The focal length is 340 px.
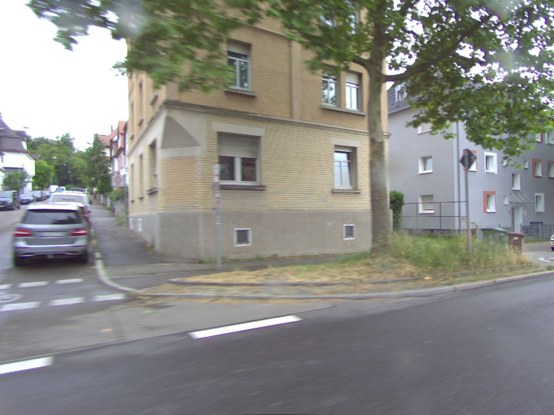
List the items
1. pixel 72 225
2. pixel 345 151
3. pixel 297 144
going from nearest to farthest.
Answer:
pixel 72 225
pixel 297 144
pixel 345 151

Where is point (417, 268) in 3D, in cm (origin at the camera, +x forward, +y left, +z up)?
(737, -304, -127)

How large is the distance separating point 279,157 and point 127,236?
7483 mm

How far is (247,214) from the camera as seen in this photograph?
12.1 m

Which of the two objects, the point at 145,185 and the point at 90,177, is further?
the point at 90,177

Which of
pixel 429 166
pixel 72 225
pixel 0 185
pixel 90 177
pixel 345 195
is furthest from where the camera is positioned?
pixel 90 177

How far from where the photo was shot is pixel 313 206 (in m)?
13.7

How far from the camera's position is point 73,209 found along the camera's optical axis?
10127 mm

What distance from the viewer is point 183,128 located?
36.7 feet

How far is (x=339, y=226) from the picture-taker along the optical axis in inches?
559

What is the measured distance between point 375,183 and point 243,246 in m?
5.42

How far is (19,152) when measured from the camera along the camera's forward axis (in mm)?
67146

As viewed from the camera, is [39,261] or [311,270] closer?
[311,270]

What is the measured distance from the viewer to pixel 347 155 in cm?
1777

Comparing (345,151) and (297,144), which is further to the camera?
(345,151)

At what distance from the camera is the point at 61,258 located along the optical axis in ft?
35.6

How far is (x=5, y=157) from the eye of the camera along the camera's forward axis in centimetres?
6609

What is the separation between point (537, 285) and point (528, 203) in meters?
26.0

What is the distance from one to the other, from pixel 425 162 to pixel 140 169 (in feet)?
65.0

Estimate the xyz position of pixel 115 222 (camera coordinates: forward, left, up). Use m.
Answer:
(20.76, 9.77, -0.86)

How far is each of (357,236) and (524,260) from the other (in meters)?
6.37

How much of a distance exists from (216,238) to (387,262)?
604cm

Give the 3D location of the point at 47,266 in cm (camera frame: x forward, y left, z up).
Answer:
(966, 645, -159)
